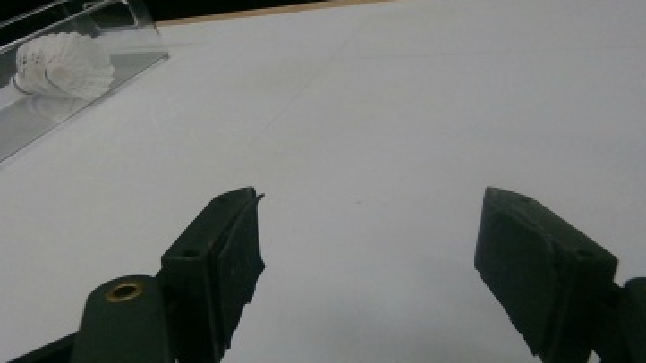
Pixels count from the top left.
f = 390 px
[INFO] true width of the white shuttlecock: 6 cm.
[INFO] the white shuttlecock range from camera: 36 cm.
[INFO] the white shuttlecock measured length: 9 cm.
